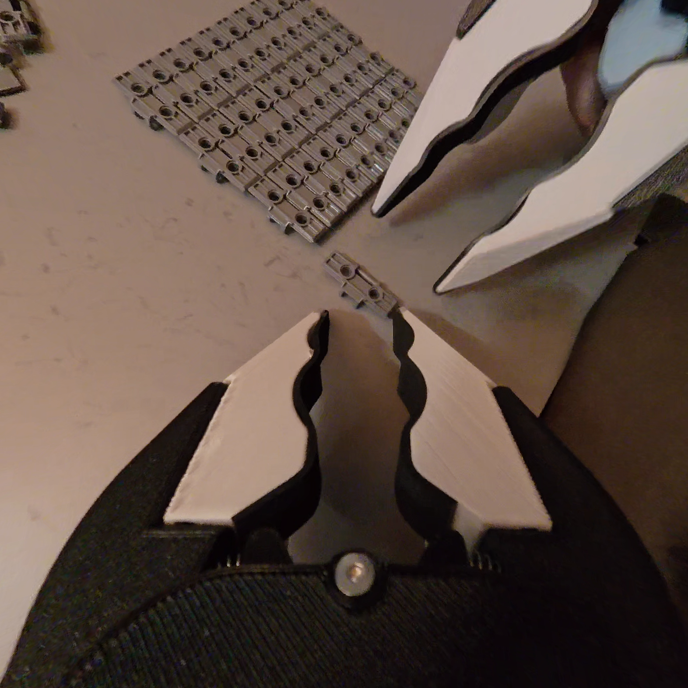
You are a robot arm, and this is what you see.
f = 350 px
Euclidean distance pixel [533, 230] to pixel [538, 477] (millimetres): 90
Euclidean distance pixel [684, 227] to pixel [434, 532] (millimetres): 249
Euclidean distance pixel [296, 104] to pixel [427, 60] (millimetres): 99
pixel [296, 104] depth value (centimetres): 18
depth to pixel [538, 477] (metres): 0.07
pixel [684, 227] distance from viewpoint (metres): 0.20
